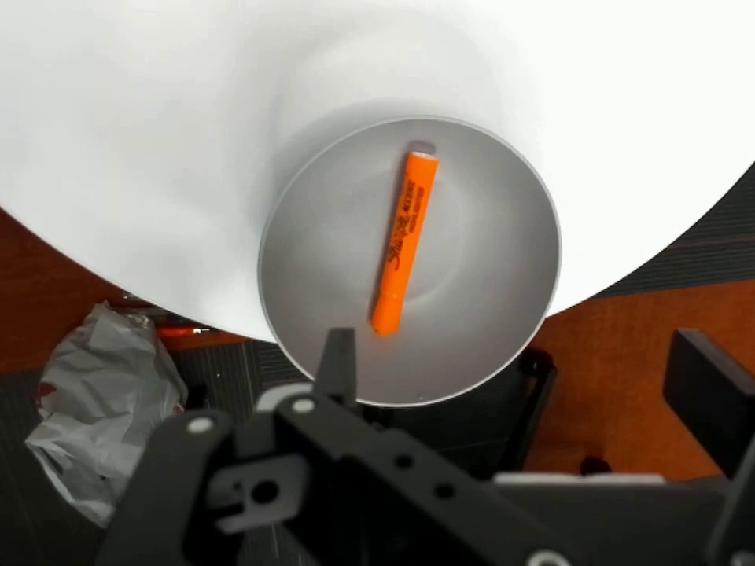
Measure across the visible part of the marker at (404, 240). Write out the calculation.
True span: about 12.0 cm
Opposite edges: (383, 336), (424, 153)
Span in pixels = sqrt((424 - 383)^2 + (336 - 153)^2) = 188 px
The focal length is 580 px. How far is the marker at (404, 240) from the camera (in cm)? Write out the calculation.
Depth = focal length * true span / span in pixels = 580 * 12.0 / 188 = 37.0 cm
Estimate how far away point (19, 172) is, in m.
0.317
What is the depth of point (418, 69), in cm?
34.1
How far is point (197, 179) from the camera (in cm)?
34.0
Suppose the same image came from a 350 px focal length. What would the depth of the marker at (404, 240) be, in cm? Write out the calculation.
Depth = focal length * true span / span in pixels = 350 * 12.0 / 188 = 22.3 cm
